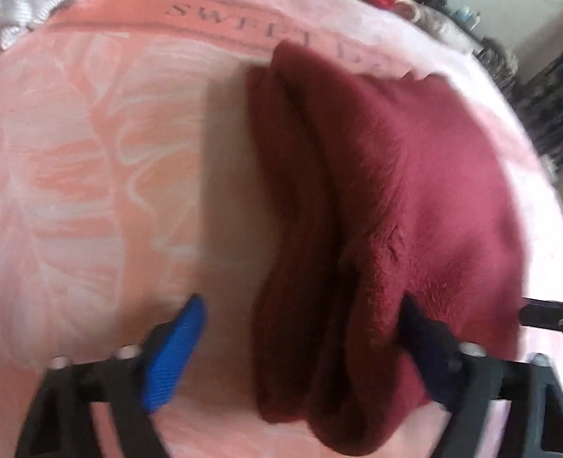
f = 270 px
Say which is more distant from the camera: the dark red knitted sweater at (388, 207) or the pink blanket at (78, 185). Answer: the pink blanket
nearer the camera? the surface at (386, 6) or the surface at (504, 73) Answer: the surface at (386, 6)
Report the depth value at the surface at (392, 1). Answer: 465 mm
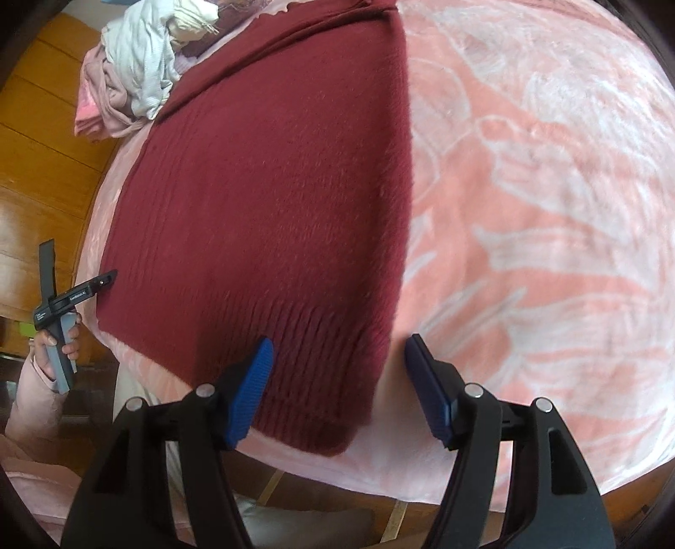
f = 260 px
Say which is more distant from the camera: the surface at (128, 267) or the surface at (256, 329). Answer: the surface at (128, 267)
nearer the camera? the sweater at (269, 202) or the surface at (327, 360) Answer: the surface at (327, 360)
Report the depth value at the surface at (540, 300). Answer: 104 mm
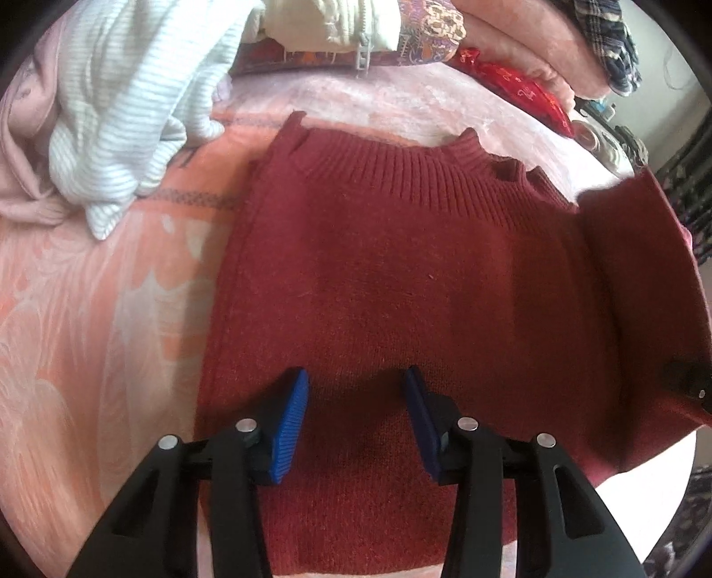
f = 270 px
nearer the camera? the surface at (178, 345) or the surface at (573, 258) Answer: the surface at (178, 345)
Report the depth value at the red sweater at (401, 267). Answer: 140 mm
